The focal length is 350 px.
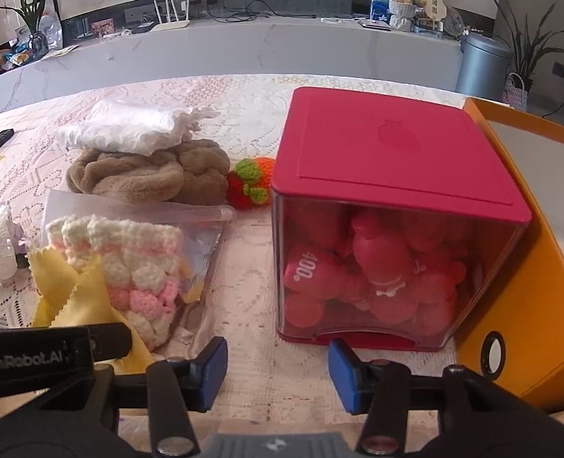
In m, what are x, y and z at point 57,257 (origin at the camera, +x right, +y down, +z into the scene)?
(-0.121, 0.013, 0.160)

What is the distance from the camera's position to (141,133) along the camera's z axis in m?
0.233

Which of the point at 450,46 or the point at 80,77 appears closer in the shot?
the point at 450,46

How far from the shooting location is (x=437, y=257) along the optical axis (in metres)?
0.158

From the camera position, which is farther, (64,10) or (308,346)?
(64,10)

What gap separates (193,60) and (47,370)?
70.69 inches

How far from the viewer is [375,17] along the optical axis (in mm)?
1578

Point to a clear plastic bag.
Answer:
(136, 210)

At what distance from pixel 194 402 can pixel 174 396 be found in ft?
0.056

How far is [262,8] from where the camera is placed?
1631mm

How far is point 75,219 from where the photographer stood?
17.0cm

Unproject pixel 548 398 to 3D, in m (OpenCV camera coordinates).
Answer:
(0.127, 0.075, 0.113)

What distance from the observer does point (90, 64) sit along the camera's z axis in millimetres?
1568

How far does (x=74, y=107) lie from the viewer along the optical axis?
52.0 centimetres

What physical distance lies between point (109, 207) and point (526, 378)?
24.7 centimetres

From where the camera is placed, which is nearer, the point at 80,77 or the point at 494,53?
the point at 494,53

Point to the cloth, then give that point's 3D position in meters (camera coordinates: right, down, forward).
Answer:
[84,303], at (-0.098, 0.035, 0.151)

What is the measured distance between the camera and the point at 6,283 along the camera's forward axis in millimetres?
242

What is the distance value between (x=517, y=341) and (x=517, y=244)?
0.157 feet
